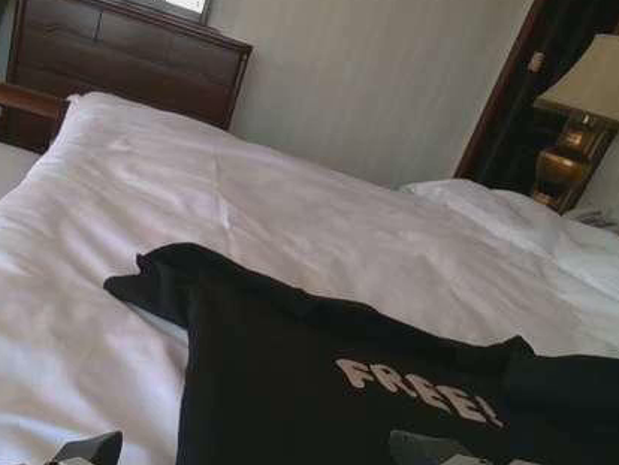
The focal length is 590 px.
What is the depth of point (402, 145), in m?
3.735
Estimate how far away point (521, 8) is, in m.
3.454
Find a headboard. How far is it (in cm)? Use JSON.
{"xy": [81, 39], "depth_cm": 288.3}
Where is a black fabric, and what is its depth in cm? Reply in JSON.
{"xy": [301, 379], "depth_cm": 48.9}
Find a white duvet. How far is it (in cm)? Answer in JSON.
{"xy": [8, 359], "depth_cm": 41.1}
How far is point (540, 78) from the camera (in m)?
3.460
